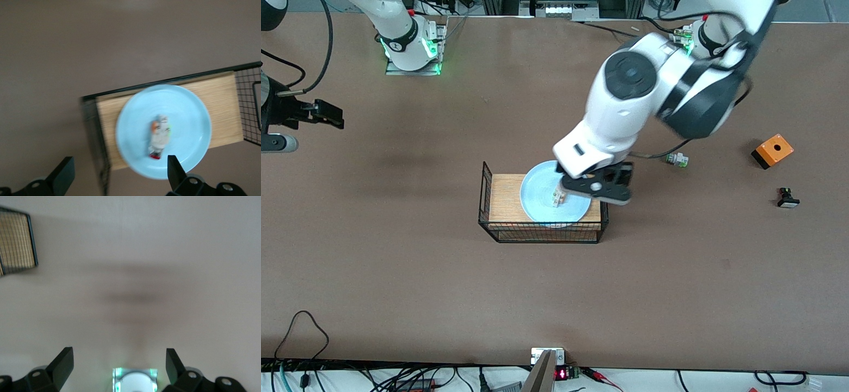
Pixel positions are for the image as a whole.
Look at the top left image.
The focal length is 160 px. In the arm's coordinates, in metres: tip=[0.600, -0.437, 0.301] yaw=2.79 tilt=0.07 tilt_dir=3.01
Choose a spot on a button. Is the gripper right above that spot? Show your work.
Button: pixel (159, 136)
Spot straight below the gripper: (121, 126)
Offset right in the picture ≈ 0.076 m
Offset up in the picture ≈ -0.025 m
Picture right, in the arm's axes = (cos(yaw), sin(yaw)) = (cos(2.79), sin(2.79)) = (-0.939, 0.344)
Picture up, in the arm's axes = (-sin(yaw), cos(yaw)) = (-0.344, -0.939)
Move = offset right × picture right + offset up × picture up = 0.076 × (-0.939, 0.344) + (-0.025) × (-0.344, -0.939) = (-0.063, 0.050) m
New position = tip + move = (0.600, -0.437) + (-0.063, 0.050) = (0.537, -0.387) m
Distance to move = √((-0.063)² + 0.050²) = 0.080 m
Lined up (within 0.02 m)? 0.080 ≥ 0.02, so no
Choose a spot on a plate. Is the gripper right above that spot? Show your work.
Plate: pixel (183, 122)
Spot straight below the gripper: (121, 126)
Offset right in the picture ≈ 0.127 m
Offset up in the picture ≈ 0.002 m
Picture right, in the arm's axes = (cos(yaw), sin(yaw)) = (cos(2.79), sin(2.79)) = (-0.939, 0.344)
Picture up, in the arm's axes = (-sin(yaw), cos(yaw)) = (-0.344, -0.939)
Move = offset right × picture right + offset up × picture up = 0.127 × (-0.939, 0.344) + 0.002 × (-0.344, -0.939) = (-0.120, 0.042) m
New position = tip + move = (0.600, -0.437) + (-0.120, 0.042) = (0.480, -0.395) m
Distance to move = √((-0.120)² + 0.042²) = 0.127 m
Lined up (within 0.02 m)? 0.127 ≥ 0.02, so no
